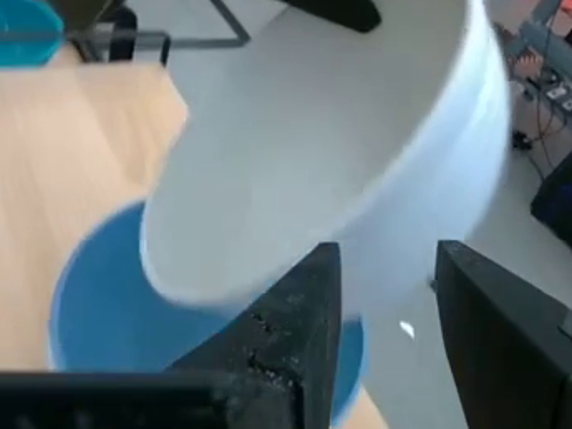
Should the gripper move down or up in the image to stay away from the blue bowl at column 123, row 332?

up

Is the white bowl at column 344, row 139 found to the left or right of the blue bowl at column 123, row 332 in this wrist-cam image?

right

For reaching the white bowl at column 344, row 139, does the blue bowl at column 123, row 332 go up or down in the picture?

up

